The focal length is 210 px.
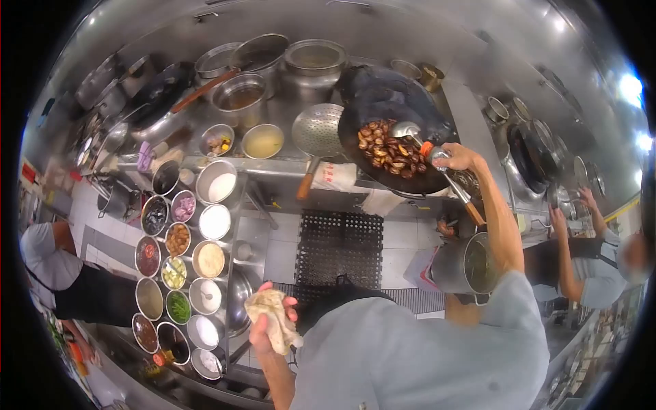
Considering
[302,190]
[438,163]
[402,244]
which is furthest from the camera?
[402,244]

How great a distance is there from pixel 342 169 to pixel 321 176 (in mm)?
81

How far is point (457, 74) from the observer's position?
1507mm

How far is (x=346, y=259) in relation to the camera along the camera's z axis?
1372 millimetres

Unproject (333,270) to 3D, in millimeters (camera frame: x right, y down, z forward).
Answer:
(-32, 458, 1330)

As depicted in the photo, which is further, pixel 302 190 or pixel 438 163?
pixel 302 190

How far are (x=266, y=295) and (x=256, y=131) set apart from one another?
27.25 inches

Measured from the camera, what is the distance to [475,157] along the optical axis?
389mm

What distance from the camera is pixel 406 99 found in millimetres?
765

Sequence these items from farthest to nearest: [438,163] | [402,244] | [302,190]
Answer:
[402,244] > [302,190] > [438,163]

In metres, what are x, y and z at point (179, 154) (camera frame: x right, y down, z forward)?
(-0.676, -0.197, 0.692)

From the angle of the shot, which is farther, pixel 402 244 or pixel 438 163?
pixel 402 244

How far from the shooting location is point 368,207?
2.980 ft

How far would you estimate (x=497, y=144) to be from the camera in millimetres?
941

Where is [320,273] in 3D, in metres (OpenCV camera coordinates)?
(-0.113, 0.478, 1.318)

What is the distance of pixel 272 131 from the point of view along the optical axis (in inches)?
31.20

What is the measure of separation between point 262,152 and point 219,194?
27.4 cm

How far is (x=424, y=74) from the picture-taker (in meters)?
0.997

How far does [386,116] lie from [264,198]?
68.8cm

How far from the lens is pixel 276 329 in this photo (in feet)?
0.970

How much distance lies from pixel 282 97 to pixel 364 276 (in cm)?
120.5

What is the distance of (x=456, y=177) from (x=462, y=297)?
1.174 metres
